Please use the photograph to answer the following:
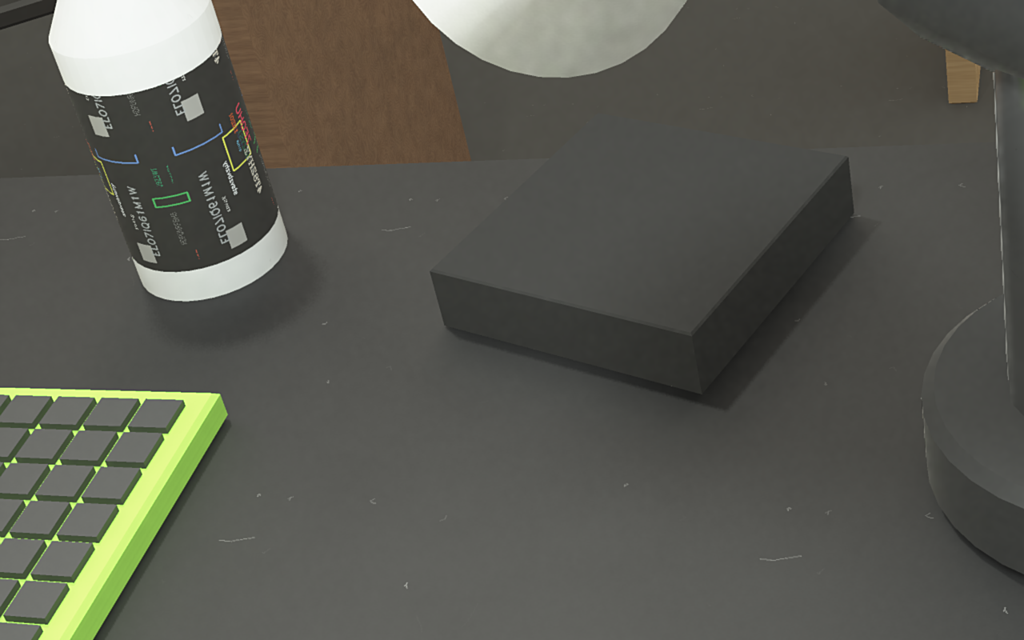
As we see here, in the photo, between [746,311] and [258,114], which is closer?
[746,311]

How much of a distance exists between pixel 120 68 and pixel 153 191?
0.056 meters

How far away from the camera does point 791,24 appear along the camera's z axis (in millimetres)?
2833

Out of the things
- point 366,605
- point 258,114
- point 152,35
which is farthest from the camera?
point 258,114

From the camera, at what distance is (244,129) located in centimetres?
73.6

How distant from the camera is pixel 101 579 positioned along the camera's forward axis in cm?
60.2

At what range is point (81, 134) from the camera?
3.012 metres

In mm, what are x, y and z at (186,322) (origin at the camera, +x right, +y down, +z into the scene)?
(-134, 1, 742)

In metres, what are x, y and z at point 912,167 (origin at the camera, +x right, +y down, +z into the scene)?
(0.162, -0.062, 0.728)

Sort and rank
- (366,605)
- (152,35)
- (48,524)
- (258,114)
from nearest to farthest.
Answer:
1. (366,605)
2. (48,524)
3. (152,35)
4. (258,114)

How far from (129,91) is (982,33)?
35.6 cm

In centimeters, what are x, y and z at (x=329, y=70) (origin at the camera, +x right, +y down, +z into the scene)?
(-19.9, -27.1, 195.9)

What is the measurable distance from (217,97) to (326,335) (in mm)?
104

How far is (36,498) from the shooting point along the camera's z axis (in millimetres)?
643

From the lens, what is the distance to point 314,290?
29.23 inches

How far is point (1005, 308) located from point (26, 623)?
327 mm

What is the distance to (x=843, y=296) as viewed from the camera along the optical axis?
0.668 meters

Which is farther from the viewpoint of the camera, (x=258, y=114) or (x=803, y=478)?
(x=258, y=114)

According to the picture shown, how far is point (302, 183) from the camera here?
0.815m

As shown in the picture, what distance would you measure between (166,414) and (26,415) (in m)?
0.058

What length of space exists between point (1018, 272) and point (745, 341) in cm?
15.6

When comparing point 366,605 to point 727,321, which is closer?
point 366,605

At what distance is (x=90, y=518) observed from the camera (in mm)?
623
